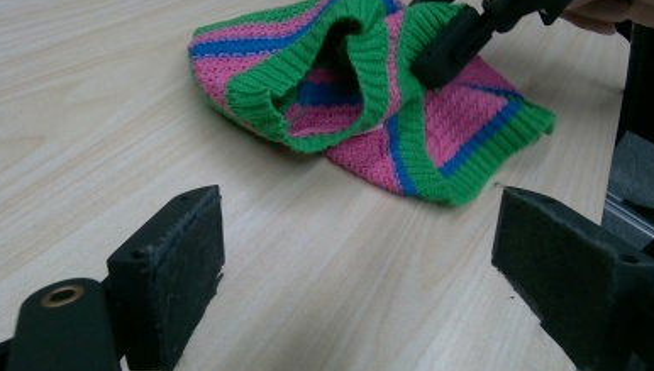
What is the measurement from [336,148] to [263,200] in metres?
0.05

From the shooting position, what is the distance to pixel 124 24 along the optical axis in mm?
213

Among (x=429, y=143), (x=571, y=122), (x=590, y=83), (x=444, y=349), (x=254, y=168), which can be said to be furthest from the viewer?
(x=590, y=83)

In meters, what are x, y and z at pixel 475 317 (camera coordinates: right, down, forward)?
(0.062, 0.055, 0.154)

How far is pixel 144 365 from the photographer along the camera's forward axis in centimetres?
6.9

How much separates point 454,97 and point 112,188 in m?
0.17

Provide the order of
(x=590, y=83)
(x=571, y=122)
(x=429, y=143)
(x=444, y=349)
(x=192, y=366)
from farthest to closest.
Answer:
(x=590, y=83) > (x=571, y=122) > (x=429, y=143) > (x=444, y=349) > (x=192, y=366)

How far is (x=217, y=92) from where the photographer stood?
0.17 metres

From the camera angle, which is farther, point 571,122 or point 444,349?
point 571,122

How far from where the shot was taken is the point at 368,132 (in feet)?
0.60

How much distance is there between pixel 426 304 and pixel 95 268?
128mm

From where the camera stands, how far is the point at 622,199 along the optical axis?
1.22 m

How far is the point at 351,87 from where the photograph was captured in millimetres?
188

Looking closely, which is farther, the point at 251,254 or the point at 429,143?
the point at 429,143

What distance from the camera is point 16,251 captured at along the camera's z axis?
12.9 centimetres

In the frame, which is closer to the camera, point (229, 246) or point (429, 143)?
point (229, 246)

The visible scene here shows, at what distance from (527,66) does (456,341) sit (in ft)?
0.79

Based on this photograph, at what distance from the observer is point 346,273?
15.2 centimetres

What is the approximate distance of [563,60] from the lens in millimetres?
313

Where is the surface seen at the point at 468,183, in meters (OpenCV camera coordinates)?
(0.073, -0.001, 0.189)

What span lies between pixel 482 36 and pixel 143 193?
172 mm

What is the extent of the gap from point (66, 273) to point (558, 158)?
0.26 meters

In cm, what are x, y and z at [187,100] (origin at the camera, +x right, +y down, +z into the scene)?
(-7.2, -4.4, 18.9)
